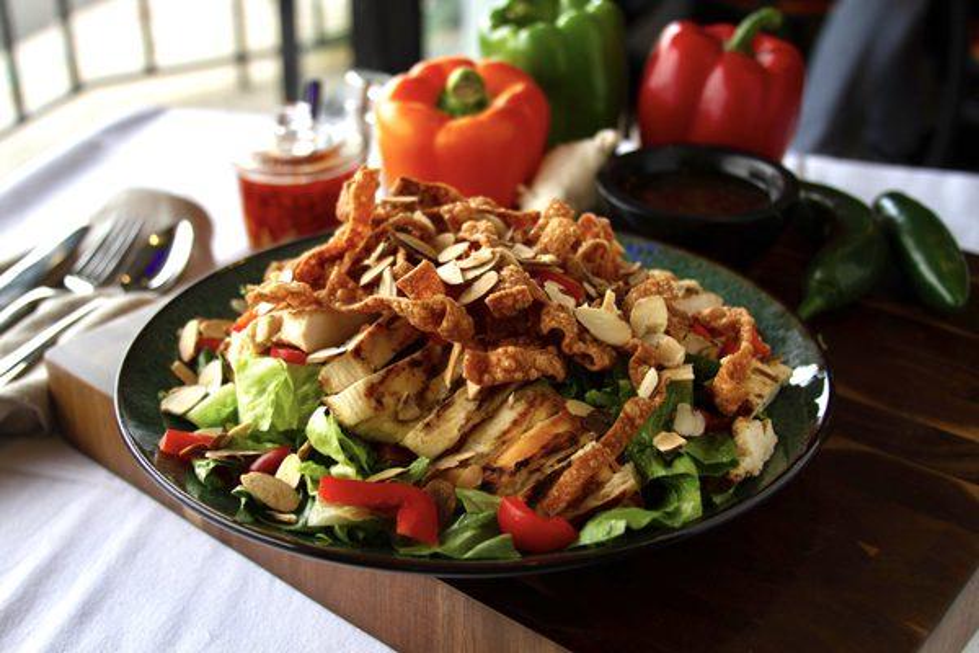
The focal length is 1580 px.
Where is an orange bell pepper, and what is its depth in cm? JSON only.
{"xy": [464, 126], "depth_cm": 84.8}
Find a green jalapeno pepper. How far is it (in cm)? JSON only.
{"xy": [842, 252], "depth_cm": 76.5}
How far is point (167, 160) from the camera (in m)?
1.009
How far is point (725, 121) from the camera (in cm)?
92.0
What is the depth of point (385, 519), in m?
0.585
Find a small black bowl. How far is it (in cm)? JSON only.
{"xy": [700, 227], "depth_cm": 76.1}
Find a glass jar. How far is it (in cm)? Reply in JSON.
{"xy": [297, 177], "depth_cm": 83.0}
